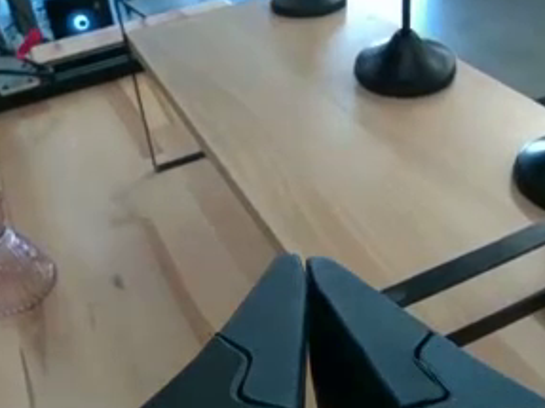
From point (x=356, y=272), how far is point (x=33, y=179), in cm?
45.8 centimeters
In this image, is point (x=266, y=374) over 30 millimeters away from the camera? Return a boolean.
True
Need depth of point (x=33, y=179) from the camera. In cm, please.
63.9 centimeters
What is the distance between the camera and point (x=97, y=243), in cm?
54.7 centimeters
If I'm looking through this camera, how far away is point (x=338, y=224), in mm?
314 millimeters
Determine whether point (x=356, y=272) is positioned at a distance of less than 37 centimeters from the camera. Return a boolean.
True
